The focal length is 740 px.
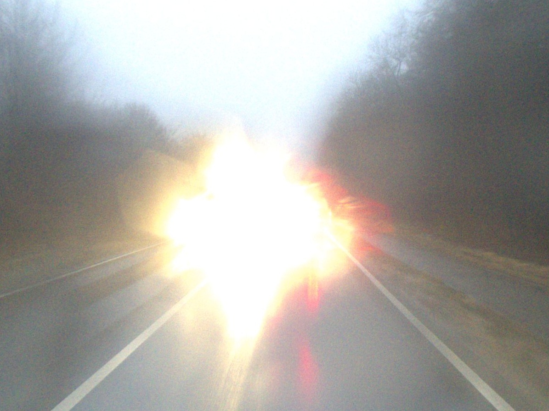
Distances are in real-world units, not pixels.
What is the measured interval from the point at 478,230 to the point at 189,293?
2737cm

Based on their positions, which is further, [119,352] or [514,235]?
[514,235]

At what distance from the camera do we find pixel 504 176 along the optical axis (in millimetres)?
34270

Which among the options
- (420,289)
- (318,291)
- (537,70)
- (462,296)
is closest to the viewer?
(462,296)

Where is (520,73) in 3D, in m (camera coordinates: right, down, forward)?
(9.62, -4.93, 28.58)

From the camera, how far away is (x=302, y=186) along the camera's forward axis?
21.6 m

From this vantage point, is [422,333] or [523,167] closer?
[422,333]

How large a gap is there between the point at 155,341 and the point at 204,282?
5.25m

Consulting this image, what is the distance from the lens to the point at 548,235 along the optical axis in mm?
26775

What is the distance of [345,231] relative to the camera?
2143 centimetres

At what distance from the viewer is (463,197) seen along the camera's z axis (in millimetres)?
42052

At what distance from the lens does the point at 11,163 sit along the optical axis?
115ft

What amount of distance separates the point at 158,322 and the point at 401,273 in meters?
8.13

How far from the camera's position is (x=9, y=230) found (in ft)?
99.9

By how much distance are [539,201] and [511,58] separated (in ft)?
20.3

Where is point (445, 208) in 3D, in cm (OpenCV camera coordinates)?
(1097, 17, 4714)

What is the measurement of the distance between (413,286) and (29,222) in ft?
68.7

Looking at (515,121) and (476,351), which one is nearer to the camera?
(476,351)

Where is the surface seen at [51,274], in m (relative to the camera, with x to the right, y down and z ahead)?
(-5.11, 1.53, 17.30)

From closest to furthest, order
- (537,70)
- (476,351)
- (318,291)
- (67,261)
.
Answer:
1. (476,351)
2. (67,261)
3. (318,291)
4. (537,70)

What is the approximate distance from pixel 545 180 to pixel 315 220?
1297 cm

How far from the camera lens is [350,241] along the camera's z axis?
2125 cm

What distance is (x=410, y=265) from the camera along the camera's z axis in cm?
1699
